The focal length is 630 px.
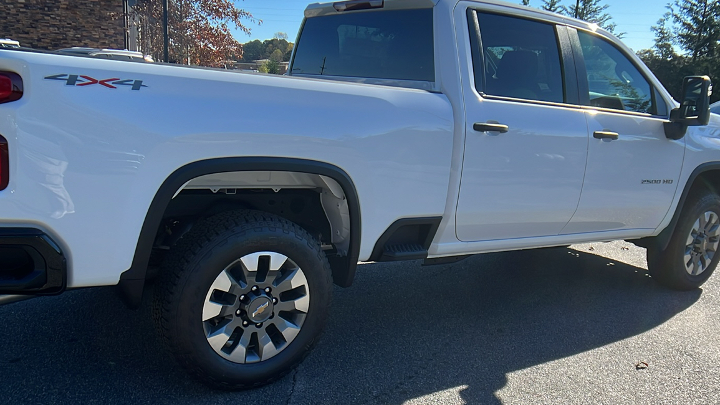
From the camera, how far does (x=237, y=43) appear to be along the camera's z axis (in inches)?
786

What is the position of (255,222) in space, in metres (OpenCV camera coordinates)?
(-0.50, 0.10, 2.99)

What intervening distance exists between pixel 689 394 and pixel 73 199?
3.27 m

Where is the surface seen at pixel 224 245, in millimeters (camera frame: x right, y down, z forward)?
(-625, 197, 2858)

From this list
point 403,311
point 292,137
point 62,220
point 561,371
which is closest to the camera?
point 62,220

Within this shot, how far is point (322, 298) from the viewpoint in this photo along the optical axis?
3170 millimetres

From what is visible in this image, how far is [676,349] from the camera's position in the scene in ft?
13.3

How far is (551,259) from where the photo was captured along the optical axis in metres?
6.09

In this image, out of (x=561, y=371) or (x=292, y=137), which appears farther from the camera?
(x=561, y=371)

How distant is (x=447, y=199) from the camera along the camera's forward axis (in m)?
3.57

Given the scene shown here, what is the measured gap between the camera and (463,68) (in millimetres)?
3661

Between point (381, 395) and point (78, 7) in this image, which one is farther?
point (78, 7)

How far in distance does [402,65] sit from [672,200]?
2.47 meters

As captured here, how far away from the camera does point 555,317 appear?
177 inches

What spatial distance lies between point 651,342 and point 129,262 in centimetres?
332

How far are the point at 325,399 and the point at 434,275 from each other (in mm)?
2431

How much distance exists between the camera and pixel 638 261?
6.33 m

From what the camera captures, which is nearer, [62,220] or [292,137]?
[62,220]

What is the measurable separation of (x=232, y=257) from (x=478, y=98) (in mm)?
1700

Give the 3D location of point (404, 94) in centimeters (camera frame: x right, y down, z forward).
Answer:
(23, -57, 335)

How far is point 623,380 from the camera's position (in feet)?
11.7

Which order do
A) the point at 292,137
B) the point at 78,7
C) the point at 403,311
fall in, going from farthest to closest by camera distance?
the point at 78,7 → the point at 403,311 → the point at 292,137

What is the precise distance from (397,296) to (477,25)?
202 centimetres
